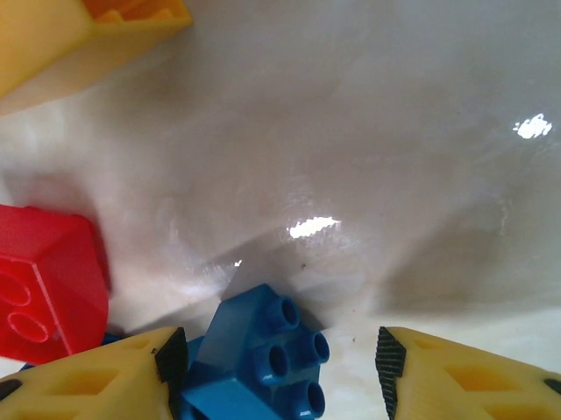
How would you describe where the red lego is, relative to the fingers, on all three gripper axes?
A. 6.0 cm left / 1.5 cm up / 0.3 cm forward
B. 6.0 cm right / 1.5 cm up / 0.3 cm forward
A
